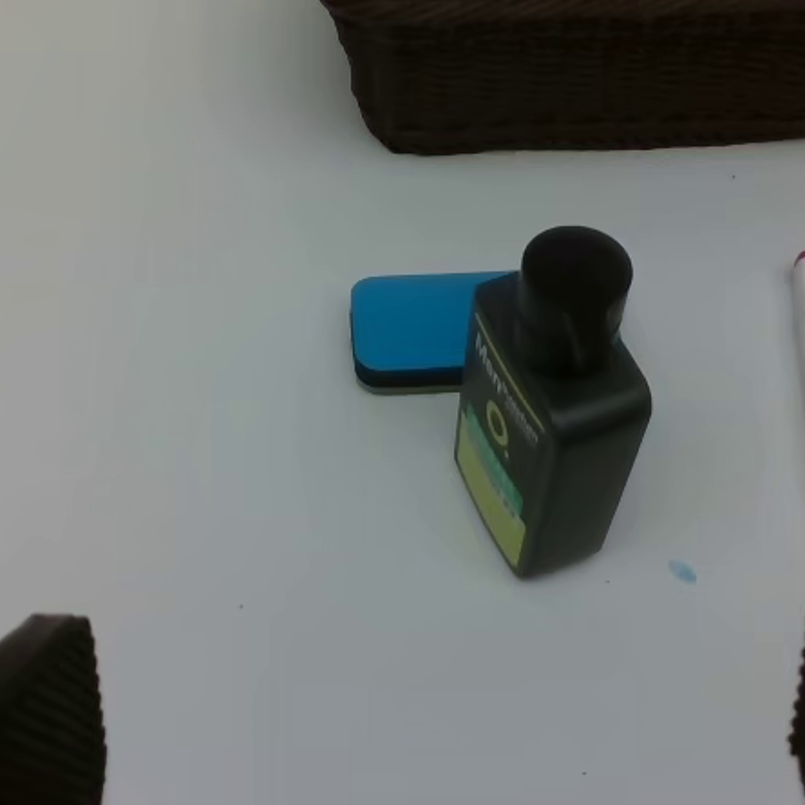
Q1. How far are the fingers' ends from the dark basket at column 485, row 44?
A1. I'd put it at 37.4cm.

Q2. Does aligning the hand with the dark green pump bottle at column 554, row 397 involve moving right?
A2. yep

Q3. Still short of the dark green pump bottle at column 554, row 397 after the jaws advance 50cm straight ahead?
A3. nope

